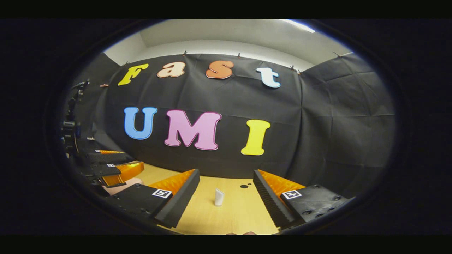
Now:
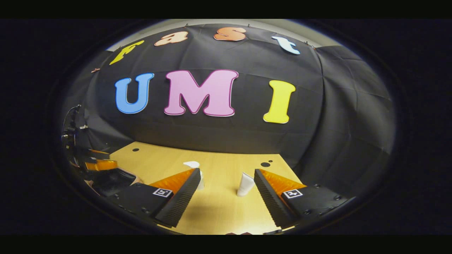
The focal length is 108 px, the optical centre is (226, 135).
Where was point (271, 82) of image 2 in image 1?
[248, 122]
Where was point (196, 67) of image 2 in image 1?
[189, 107]
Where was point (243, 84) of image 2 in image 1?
[225, 124]
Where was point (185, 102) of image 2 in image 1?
[180, 137]
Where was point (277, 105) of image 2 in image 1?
[253, 140]
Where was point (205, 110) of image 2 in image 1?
[195, 144]
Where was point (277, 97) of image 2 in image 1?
[253, 134]
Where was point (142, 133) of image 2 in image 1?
[144, 156]
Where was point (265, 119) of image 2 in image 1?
[242, 152]
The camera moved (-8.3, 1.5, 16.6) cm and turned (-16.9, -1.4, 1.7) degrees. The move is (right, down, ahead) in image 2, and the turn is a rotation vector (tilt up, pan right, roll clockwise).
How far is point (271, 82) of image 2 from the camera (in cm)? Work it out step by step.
In image 1: (248, 122)
Lens distortion: too large to triangulate
Estimated depth ≈ 45.6 cm
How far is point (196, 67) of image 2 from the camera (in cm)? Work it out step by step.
In image 1: (189, 107)
Lens distortion: too large to triangulate
Estimated depth ≈ 41.3 cm
